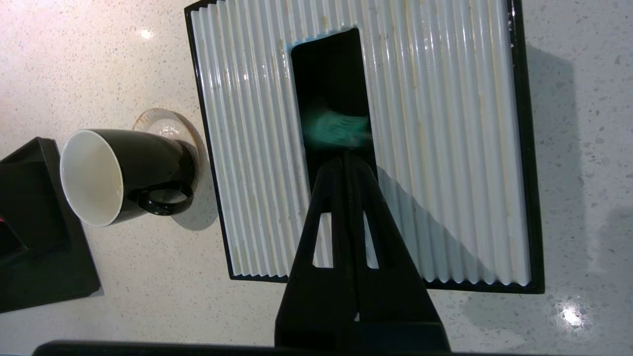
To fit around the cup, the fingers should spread 0.081 m.
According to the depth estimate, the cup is 0.273 m from the camera.
